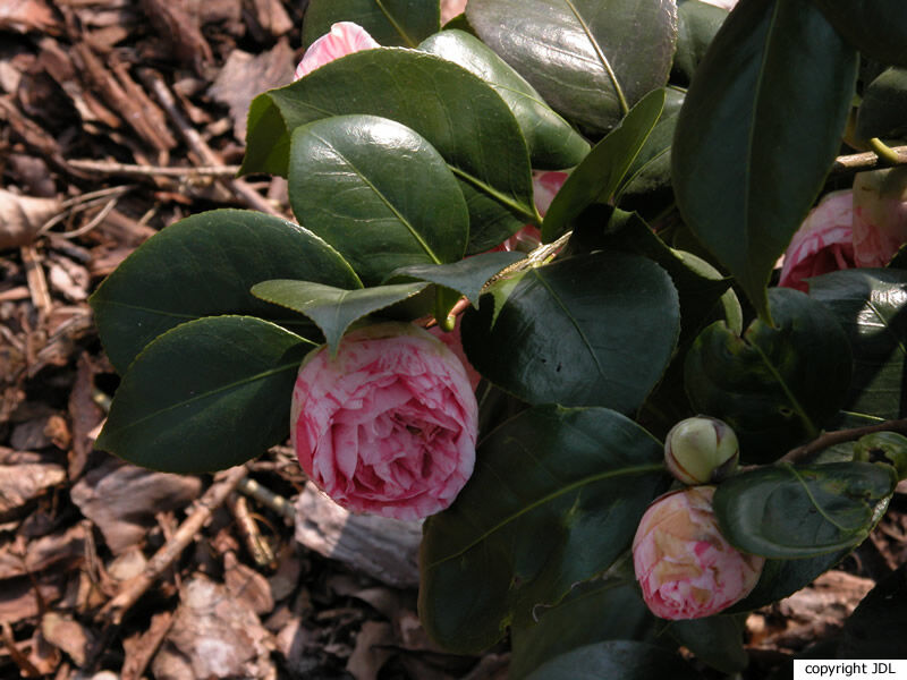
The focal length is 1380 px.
What's the span of the green leaf near (418,109) along its longest direction?
~92 millimetres
Would you mind estimating how wide the pink camellia flower near (386,423) is?
~61 millimetres
Please check if the green leaf near (418,109)'s width goes beyond 100 millimetres. Return a boolean.
False
Judging by the image, how wide do you think the flower bud near (689,558) is?
~39 millimetres
Estimate the camera's range to the pink and white striped petal near (335,47).
~475 millimetres
Let me know the depth of the pink camellia flower near (386,423).
~434 millimetres
